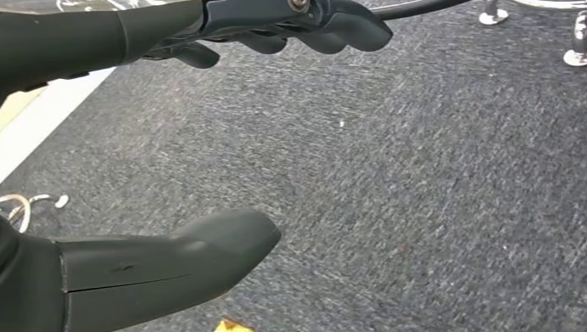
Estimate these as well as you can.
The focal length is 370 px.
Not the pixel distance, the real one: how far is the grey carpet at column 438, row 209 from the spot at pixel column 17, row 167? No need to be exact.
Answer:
About 146 centimetres.
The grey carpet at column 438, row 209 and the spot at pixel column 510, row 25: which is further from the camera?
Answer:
The spot at pixel column 510, row 25.
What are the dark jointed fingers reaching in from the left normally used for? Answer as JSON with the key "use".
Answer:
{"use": "grasping and holding objects"}
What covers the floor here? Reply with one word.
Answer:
Carpet
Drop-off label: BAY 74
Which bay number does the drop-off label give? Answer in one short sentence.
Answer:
The label gives bay 74.
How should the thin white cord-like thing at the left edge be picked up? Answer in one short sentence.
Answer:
Grip it gently and lift it slowly, without yanking or kinking it.
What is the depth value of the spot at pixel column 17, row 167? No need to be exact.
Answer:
About 132 centimetres.
